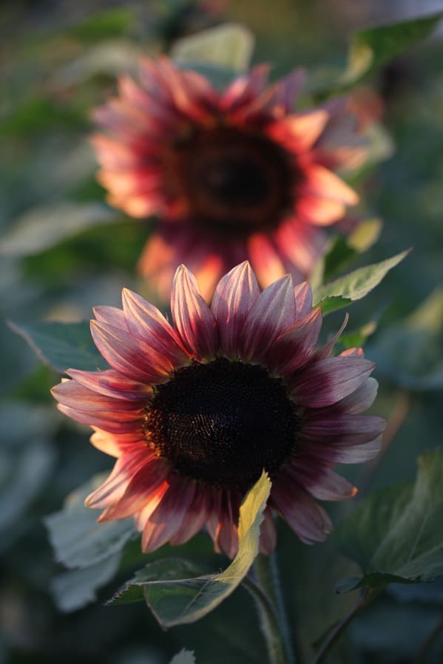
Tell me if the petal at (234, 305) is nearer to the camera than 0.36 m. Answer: no
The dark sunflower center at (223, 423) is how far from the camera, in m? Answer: It's 0.512 m away.
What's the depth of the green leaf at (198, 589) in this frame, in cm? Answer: Roughly 46.6 cm.
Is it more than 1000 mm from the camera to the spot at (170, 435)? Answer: no
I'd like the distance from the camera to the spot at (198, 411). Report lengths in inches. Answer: 20.4 in or so.
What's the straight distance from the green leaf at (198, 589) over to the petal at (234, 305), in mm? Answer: Roughly 112 mm.
